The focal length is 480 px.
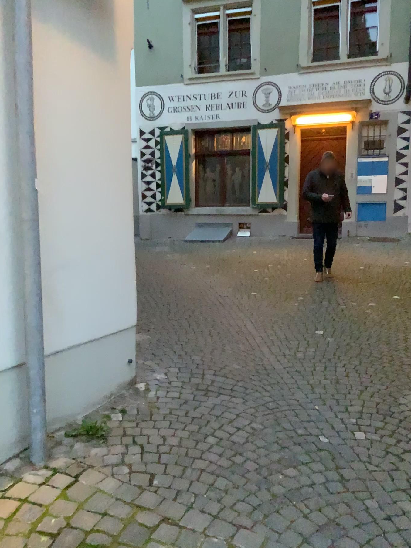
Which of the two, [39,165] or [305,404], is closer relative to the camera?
[39,165]

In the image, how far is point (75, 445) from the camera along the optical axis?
2308 mm

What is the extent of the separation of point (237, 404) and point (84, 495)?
1187mm

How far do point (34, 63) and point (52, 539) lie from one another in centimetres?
196

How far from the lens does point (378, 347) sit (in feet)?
12.8

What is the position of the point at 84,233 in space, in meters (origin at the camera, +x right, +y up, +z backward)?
(-0.65, 0.22, -2.61)

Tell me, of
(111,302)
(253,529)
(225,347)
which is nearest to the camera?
(253,529)

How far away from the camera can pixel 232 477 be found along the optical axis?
7.07ft

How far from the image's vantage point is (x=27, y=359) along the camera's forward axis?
2.12 metres

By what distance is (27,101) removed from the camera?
2.06m

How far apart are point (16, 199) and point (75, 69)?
80 centimetres

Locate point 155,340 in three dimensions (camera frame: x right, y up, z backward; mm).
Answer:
(-414, -551, -3975)

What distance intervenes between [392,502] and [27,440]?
1616 millimetres

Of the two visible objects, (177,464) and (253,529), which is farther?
(177,464)

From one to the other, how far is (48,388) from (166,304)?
2607 mm

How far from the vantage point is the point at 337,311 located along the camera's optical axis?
493 centimetres

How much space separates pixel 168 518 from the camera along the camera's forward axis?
73.3 inches

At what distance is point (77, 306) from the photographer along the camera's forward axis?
2.59m

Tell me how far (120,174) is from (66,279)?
2.35 ft

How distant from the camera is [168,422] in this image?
2.62 metres

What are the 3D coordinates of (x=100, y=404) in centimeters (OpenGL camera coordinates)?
(-60, -75, -276)

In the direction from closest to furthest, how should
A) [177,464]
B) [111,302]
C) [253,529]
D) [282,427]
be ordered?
[253,529]
[177,464]
[282,427]
[111,302]

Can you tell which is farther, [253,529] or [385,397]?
[385,397]
